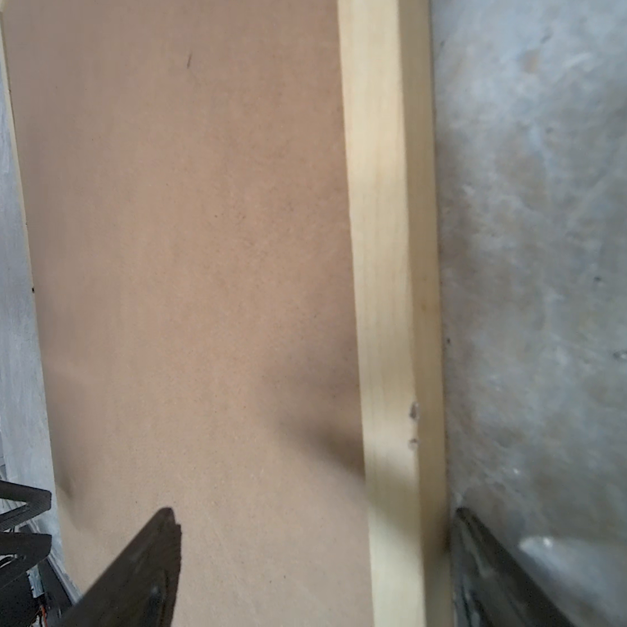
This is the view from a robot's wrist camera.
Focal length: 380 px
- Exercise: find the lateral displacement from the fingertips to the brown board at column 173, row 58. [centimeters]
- Left 5.3cm
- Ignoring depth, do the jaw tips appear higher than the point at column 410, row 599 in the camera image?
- Yes
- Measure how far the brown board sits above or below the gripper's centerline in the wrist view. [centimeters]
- Up 10.5cm
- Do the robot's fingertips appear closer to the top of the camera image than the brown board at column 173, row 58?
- No
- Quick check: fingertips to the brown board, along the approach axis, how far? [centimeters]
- 11.0cm
